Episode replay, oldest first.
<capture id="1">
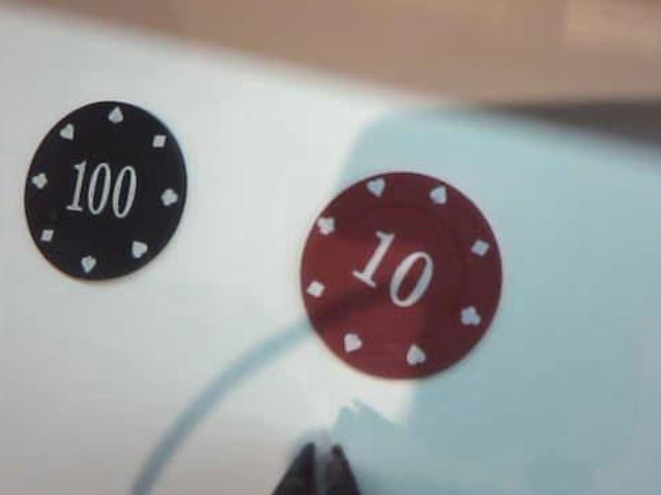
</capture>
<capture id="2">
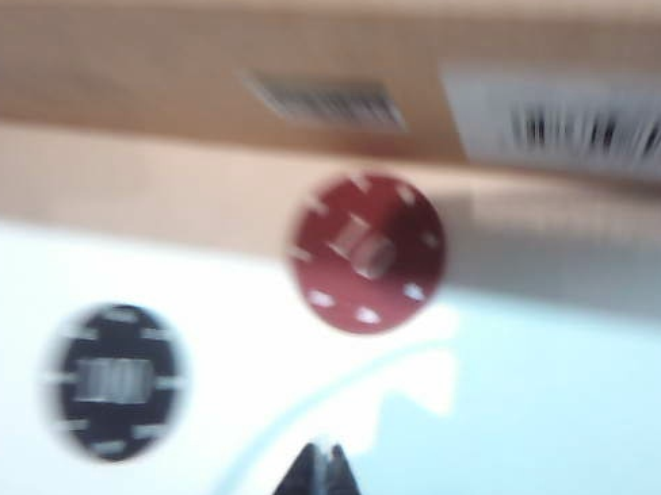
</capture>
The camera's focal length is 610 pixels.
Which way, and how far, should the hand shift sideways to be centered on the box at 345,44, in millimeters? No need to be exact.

Right by 3 mm.

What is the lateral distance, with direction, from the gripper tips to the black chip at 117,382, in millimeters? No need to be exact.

Left by 58 mm.

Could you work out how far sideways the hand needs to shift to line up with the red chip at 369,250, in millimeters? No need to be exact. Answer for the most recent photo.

Right by 5 mm.

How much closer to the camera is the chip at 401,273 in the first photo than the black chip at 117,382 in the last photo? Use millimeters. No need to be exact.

39 mm.

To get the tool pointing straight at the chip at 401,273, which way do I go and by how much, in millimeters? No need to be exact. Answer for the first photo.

Right by 12 mm, up by 11 mm.

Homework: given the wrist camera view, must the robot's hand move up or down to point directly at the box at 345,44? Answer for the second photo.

Up.

